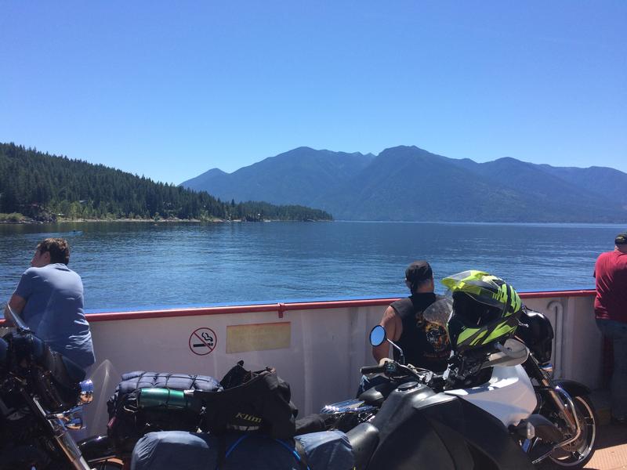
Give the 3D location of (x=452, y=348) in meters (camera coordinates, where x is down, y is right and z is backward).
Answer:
(0.64, 0.79, -2.88)

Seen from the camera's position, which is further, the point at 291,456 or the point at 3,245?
the point at 3,245

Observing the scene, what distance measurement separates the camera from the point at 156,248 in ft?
211

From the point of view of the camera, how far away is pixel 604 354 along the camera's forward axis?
5.44 m

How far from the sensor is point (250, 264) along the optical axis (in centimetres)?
4791

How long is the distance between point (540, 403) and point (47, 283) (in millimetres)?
3152

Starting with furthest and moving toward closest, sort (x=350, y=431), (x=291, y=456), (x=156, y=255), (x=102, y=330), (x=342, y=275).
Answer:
(x=156, y=255)
(x=342, y=275)
(x=102, y=330)
(x=350, y=431)
(x=291, y=456)

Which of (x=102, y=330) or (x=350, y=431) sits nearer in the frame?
(x=350, y=431)

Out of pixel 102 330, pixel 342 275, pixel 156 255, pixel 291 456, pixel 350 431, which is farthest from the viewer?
pixel 156 255

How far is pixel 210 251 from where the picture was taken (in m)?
62.2

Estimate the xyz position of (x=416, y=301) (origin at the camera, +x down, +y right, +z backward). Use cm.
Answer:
(47, 73, -361)

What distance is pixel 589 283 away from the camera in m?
35.2

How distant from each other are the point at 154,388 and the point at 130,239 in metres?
80.6

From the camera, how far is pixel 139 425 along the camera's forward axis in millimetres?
2395

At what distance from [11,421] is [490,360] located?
7.69ft

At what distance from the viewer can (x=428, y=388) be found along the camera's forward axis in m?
2.66

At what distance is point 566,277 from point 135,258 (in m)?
39.9

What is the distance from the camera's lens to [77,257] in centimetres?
5153

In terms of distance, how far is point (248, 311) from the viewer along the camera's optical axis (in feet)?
13.3

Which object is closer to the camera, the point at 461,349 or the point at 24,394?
the point at 24,394

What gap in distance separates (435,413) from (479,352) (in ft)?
1.52

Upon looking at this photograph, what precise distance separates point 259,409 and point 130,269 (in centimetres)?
4586

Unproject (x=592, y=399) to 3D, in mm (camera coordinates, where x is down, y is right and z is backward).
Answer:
(1616, 2742, -5012)
